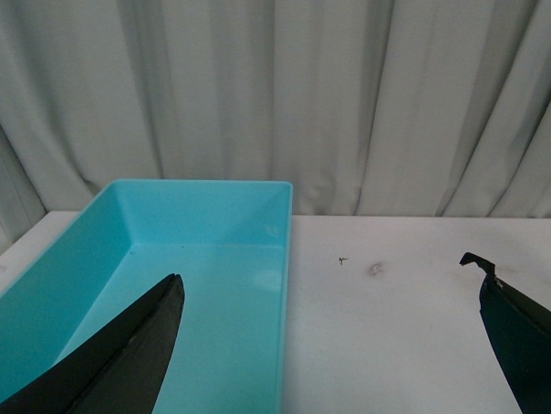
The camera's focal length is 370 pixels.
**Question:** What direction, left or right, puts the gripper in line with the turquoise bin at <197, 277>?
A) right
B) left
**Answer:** B

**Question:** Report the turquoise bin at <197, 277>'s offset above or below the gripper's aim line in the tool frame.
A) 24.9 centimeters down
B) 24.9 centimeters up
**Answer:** A

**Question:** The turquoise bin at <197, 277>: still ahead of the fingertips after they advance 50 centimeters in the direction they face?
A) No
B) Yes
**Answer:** A

